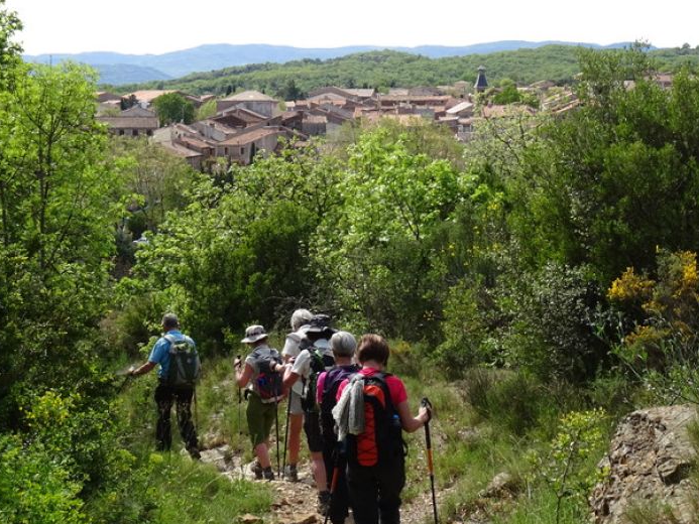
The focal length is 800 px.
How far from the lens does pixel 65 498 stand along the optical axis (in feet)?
13.7

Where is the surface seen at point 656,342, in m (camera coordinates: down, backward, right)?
(0.70, -6.87, 2.68)

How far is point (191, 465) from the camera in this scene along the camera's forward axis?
26.9 ft

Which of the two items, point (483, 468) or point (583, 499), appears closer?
point (583, 499)

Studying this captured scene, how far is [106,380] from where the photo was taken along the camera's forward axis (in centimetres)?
678

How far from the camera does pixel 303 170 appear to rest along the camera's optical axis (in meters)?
20.6

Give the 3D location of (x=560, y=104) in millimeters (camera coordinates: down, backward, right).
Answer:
(-3033, -15035, 4050)

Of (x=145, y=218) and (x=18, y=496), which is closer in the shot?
(x=18, y=496)

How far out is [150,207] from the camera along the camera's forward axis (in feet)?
179

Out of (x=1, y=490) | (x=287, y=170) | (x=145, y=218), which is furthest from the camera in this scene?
(x=145, y=218)

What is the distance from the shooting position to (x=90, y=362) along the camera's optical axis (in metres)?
6.69

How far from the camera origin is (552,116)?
18638mm

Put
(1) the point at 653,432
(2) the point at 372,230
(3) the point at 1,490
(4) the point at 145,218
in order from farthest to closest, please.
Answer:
(4) the point at 145,218 → (2) the point at 372,230 → (1) the point at 653,432 → (3) the point at 1,490

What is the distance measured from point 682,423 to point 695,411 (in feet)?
0.39

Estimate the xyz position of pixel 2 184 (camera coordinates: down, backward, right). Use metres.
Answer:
(-1.61, -16.87, -7.21)

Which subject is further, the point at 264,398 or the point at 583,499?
the point at 264,398

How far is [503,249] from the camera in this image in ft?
34.6

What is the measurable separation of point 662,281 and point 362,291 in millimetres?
6540

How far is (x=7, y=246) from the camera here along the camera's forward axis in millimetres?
7063

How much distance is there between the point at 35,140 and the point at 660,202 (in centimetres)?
1411

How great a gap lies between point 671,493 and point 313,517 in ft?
12.0

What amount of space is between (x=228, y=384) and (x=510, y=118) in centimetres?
1375

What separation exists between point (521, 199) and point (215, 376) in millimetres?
6100
